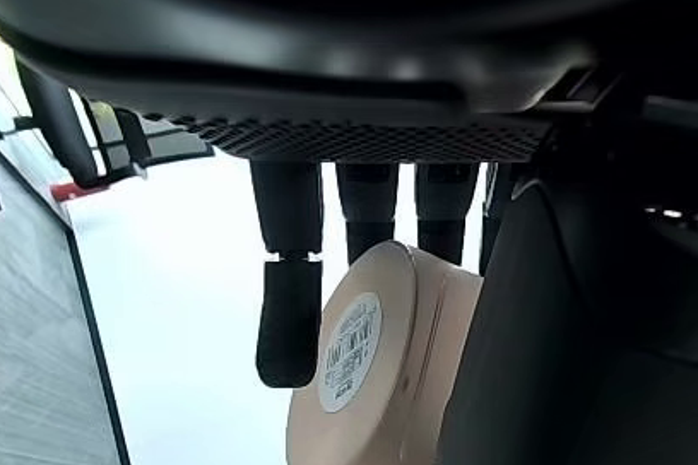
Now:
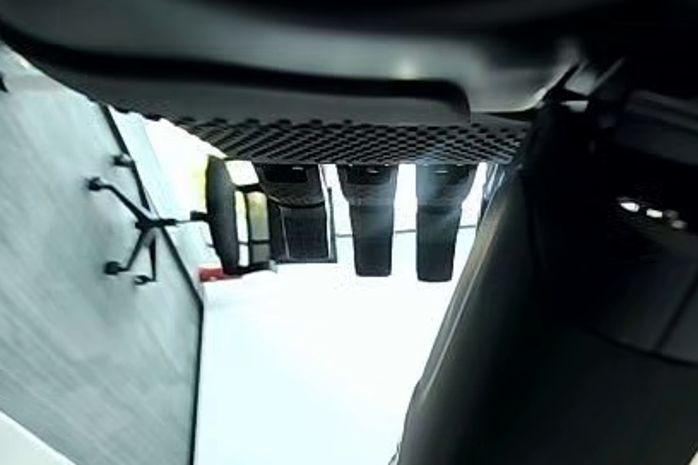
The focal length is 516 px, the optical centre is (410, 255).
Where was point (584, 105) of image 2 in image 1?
on the gripper
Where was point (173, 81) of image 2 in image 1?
on the gripper
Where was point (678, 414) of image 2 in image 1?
on the gripper
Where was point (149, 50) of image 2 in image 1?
on the gripper
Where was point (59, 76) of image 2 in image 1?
on the gripper
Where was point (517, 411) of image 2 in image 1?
on the gripper
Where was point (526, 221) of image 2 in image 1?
on the gripper
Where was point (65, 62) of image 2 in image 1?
on the gripper
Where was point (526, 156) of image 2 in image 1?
on the gripper
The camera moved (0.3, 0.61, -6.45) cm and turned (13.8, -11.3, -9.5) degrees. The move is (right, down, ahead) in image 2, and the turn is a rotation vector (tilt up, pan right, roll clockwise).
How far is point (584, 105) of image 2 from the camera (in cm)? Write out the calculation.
Match in image 1: it moves with the camera, so can't triangulate
Depth ≈ 6.1 cm
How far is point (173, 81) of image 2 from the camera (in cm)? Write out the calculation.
Match in image 1: it moves with the camera, so can't triangulate
Depth ≈ 6.3 cm
